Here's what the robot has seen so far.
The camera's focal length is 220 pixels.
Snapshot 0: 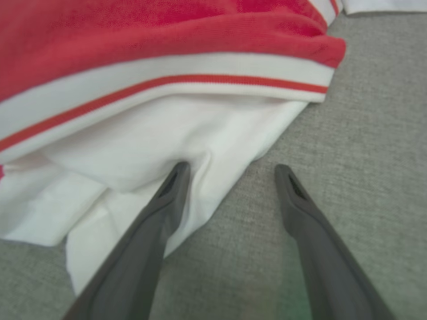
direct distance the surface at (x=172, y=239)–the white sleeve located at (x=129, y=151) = 4.0 cm
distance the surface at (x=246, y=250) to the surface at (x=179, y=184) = 3.8 cm
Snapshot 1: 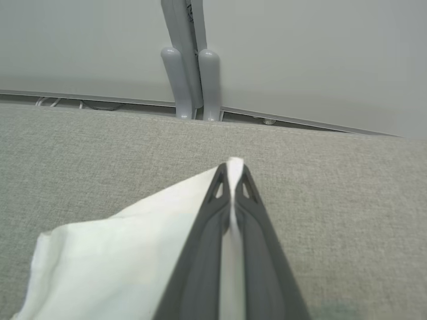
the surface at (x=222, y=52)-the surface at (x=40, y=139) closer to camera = The surface at (x=40, y=139)
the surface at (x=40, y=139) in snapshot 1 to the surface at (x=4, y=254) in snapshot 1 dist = 9.5 cm
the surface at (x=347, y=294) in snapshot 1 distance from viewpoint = 11.9 cm
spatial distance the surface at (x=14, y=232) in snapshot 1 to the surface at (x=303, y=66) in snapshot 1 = 43.1 cm
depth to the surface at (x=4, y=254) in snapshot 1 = 14.4 cm
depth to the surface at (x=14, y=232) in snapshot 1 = 15.1 cm
